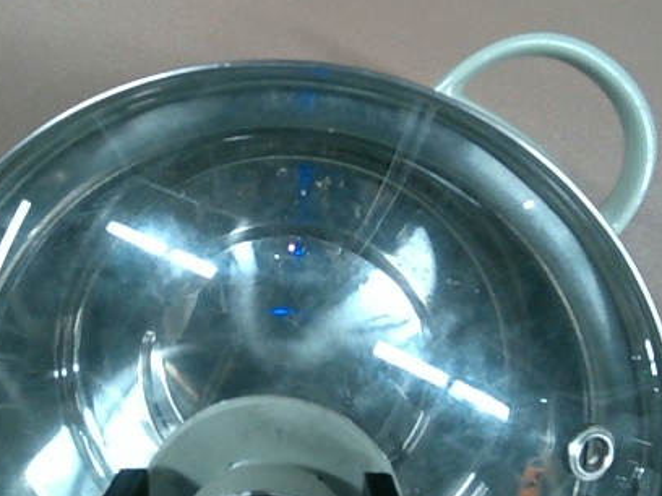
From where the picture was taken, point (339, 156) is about 18.0 centimeters away.
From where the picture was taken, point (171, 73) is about 16.9 centimeters away.
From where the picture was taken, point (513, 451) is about 19.2 centimeters away.
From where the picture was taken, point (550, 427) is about 18.9 centimeters away.
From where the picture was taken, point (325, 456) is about 14.8 centimeters away.
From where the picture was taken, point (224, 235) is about 18.4 centimeters away.
